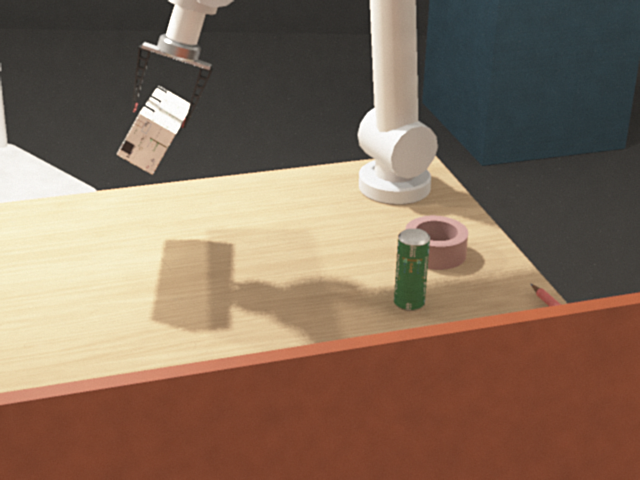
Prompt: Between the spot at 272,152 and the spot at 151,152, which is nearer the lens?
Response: spot at 151,152

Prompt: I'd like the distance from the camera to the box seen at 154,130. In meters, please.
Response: 2.06

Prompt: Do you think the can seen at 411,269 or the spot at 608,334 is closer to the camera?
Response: spot at 608,334

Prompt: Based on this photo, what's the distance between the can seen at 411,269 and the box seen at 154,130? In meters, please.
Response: 0.48

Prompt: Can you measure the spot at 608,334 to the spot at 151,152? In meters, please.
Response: 0.91

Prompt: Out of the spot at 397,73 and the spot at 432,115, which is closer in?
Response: spot at 397,73

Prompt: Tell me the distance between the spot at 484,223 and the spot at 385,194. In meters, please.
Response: 0.20

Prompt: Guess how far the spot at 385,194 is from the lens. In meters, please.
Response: 2.44

